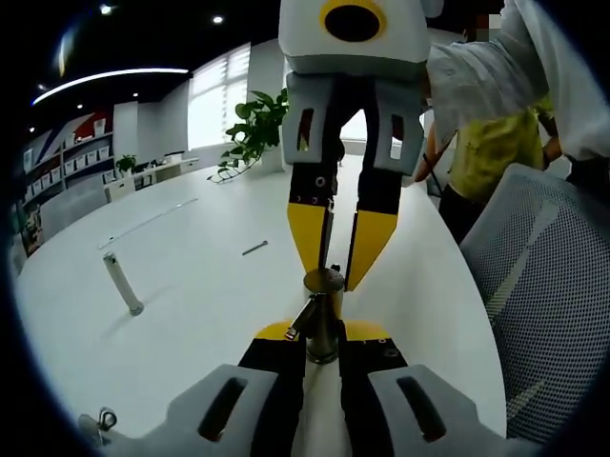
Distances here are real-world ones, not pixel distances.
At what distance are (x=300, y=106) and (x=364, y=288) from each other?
158 millimetres

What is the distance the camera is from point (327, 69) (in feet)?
0.286

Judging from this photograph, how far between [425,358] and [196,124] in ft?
14.030

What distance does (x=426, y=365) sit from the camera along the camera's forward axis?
0.332 ft

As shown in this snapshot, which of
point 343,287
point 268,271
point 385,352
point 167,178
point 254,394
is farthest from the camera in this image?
point 167,178

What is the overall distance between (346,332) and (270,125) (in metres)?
0.759

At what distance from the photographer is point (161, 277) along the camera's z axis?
0.573ft

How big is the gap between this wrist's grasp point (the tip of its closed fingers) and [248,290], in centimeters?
9.0

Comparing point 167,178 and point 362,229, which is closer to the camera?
point 362,229

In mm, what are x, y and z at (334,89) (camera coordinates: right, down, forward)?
(9, -82, 95)

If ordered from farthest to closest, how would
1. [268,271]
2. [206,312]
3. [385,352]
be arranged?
1. [268,271]
2. [206,312]
3. [385,352]

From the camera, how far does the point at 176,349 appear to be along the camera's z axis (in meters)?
0.103

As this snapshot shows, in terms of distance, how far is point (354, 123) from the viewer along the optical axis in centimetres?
208.9

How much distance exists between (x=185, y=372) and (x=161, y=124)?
5.502 m

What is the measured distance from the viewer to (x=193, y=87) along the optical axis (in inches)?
104.00

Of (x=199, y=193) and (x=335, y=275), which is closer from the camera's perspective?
(x=335, y=275)

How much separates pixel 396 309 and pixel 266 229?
0.689 ft

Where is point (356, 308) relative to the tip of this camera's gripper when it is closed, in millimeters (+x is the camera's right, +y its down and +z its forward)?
(28, 5, 41)

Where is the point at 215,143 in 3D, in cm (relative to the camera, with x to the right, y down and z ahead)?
(-178.7, -154.9, 292.5)

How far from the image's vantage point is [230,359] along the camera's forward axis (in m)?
0.107

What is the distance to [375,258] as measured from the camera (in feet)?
0.335

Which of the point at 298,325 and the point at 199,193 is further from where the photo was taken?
the point at 199,193

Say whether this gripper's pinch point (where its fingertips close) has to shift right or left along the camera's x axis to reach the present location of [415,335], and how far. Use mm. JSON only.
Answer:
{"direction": "right", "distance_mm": 70}

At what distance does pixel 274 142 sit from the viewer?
2.238 ft

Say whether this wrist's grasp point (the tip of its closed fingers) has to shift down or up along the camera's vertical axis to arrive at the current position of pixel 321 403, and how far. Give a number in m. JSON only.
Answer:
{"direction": "down", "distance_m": 0.040}

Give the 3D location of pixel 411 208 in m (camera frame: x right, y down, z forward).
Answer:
(0.197, -0.050, 0.395)

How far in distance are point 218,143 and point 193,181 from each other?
9.240ft
